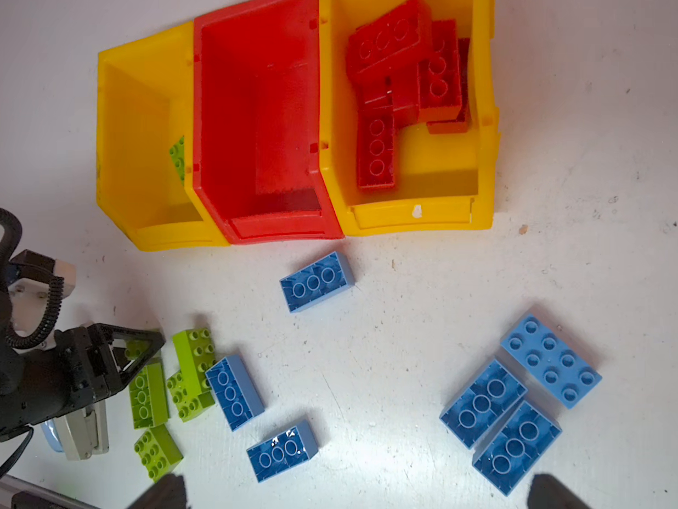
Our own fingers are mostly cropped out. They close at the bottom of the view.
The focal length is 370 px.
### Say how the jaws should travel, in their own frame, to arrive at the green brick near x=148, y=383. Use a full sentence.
The TCP reaches the green brick near x=148, y=383 after a tool-frame translation of 8.8 inches to the left, 7.5 inches down and 10.3 inches forward.

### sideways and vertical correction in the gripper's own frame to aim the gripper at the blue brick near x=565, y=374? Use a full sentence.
To line the gripper up with the blue brick near x=565, y=374 in its own frame, it should move 6.2 inches to the right and 3.4 inches down.

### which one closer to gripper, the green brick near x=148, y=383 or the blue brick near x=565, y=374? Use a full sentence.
If you compare the green brick near x=148, y=383 and the blue brick near x=565, y=374, the one nearest the gripper jaws is the blue brick.

